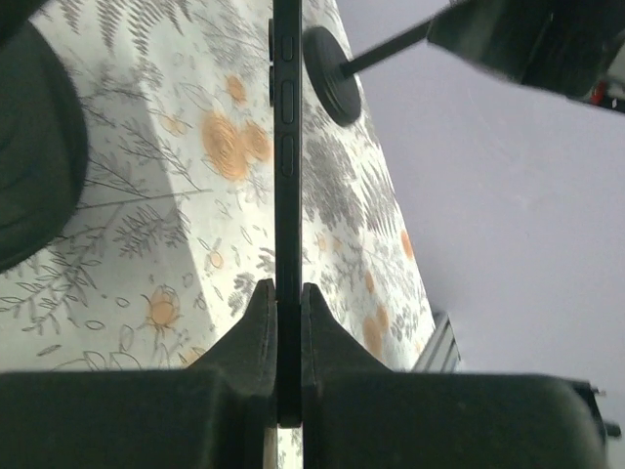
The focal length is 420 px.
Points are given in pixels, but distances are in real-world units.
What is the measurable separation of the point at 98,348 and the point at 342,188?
304mm

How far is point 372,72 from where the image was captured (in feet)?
2.18

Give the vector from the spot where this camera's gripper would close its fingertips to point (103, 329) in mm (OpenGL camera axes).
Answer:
(-74, -16, -9)

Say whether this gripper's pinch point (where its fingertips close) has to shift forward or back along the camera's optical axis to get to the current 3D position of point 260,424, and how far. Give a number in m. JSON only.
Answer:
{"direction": "back", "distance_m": 0.100}

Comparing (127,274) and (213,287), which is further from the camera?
(213,287)

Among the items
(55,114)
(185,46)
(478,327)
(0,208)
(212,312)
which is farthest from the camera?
(478,327)

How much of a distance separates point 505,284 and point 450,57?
1.139 ft

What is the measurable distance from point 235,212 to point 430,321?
40.1 centimetres

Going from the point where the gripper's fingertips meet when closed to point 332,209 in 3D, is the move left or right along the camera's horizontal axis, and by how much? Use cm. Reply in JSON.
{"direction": "right", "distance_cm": 2.5}

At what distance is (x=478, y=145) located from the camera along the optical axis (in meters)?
0.62

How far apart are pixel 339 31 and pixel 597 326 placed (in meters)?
0.54

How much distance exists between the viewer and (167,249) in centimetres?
19.8

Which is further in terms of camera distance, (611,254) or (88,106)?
(611,254)

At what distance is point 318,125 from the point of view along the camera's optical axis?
41.2 cm

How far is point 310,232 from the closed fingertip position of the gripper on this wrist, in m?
0.19

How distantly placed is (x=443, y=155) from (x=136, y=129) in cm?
53.1

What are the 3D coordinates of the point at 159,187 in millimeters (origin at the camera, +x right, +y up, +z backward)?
(-75, 23, -205)

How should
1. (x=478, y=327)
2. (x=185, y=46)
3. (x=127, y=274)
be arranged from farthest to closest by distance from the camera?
(x=478, y=327) > (x=185, y=46) > (x=127, y=274)

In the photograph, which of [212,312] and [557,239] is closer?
[212,312]

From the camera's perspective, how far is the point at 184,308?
19.7 centimetres

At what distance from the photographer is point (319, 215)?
0.36 metres

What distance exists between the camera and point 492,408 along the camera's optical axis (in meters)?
0.03

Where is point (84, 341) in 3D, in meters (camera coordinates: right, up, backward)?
(-0.084, -0.039, -0.151)

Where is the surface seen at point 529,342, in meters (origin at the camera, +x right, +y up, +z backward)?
(0.324, -0.161, -0.630)

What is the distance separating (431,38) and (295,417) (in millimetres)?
176

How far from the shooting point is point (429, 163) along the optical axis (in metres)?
0.65

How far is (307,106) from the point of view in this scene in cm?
39.8
